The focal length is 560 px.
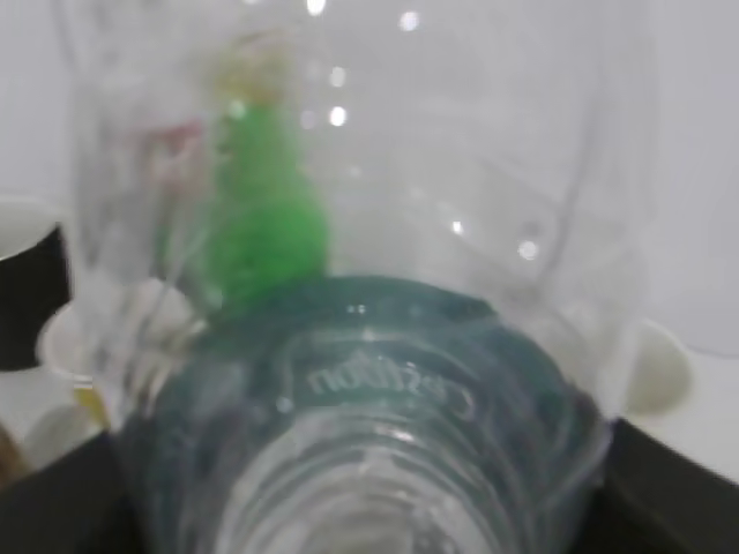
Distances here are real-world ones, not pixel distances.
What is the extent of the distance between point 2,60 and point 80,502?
1.383ft

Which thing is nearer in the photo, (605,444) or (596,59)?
(605,444)

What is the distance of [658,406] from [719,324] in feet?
0.559

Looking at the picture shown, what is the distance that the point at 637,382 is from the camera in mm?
285

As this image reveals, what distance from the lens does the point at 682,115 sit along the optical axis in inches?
12.64

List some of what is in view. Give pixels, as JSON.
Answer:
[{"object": "cestbon", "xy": [371, 381]}]

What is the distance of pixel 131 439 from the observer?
3.11 inches

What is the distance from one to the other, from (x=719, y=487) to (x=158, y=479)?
0.067 metres

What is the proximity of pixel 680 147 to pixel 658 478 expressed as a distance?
0.313 metres

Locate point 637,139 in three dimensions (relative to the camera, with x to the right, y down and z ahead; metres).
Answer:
(0.157, -0.069, 0.337)

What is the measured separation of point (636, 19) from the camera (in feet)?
0.988

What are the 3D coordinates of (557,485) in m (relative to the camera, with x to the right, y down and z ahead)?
(0.026, 0.032, 0.079)

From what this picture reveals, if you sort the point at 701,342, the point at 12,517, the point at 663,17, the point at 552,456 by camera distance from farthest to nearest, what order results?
the point at 701,342
the point at 663,17
the point at 552,456
the point at 12,517

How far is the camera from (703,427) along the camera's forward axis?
1.127 ft

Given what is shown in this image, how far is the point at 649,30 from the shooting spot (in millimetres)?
302

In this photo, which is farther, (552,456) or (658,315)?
(658,315)

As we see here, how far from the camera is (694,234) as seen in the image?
0.360m

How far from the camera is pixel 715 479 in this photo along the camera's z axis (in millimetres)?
68
